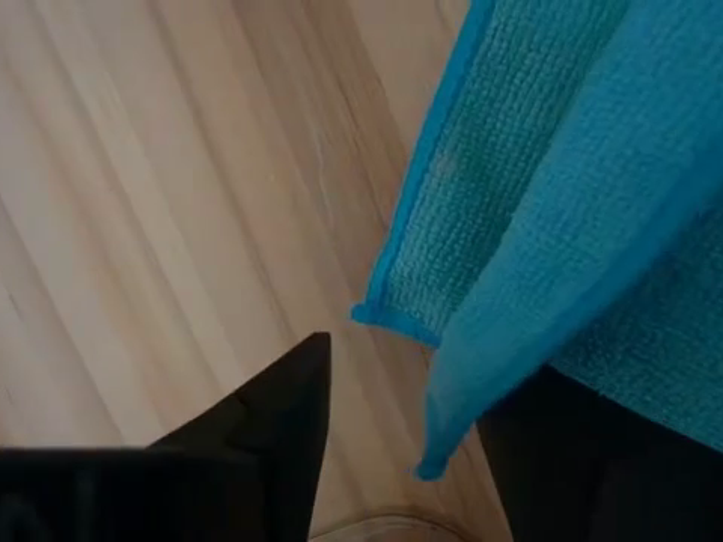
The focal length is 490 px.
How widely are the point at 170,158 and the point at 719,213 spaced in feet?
0.42

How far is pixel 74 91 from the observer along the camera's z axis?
143mm

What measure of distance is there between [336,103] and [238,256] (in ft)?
0.16

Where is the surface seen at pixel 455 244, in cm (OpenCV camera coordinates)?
(2.1, -0.6, 11.1)

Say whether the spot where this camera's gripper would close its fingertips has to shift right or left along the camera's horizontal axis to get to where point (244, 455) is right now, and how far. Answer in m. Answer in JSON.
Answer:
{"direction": "left", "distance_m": 0.024}

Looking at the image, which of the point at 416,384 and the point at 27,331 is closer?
the point at 416,384

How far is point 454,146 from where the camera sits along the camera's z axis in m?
0.11

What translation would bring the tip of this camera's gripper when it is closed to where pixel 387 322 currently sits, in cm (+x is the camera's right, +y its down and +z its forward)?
(-0.4, -0.7, 1.2)

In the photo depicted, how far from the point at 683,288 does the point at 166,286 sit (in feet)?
0.44

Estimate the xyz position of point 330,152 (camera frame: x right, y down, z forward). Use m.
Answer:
(-0.007, -0.028, 0.117)

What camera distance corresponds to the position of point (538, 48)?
0.10m

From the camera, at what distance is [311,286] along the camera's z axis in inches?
5.03

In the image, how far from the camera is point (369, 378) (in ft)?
0.42

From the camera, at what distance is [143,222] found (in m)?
0.14

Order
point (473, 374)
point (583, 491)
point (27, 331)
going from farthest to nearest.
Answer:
1. point (27, 331)
2. point (473, 374)
3. point (583, 491)

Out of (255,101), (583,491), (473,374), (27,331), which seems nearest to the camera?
(583,491)

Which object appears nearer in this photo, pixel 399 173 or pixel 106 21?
pixel 399 173

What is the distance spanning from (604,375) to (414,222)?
53mm

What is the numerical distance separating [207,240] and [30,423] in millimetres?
126

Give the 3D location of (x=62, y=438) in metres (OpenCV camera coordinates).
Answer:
(-0.116, 0.065, 0.188)

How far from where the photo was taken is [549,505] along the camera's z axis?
0.07 m

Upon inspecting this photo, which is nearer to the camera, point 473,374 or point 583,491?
point 583,491

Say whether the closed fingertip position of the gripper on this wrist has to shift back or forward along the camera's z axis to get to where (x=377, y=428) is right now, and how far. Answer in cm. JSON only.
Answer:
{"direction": "forward", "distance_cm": 2.1}

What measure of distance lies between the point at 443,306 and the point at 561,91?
0.171 feet

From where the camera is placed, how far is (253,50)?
11.8cm

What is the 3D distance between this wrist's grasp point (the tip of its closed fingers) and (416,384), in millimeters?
16

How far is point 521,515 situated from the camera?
0.08 m
